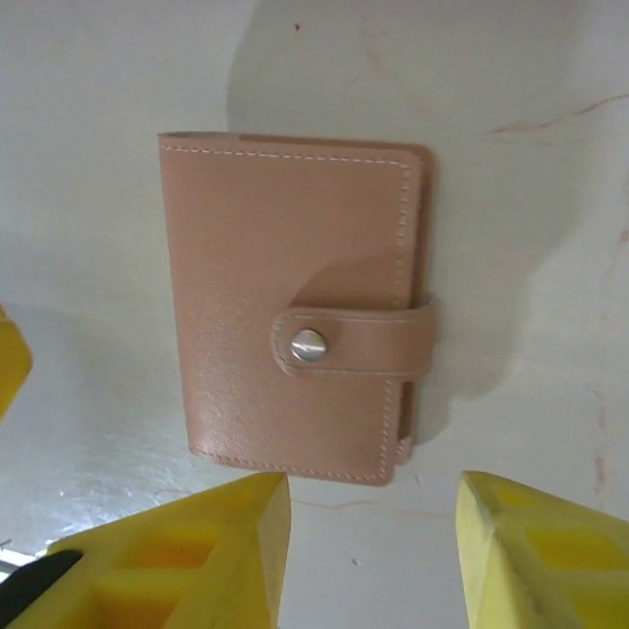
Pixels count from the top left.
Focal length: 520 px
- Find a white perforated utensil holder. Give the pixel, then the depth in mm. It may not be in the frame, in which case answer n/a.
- n/a
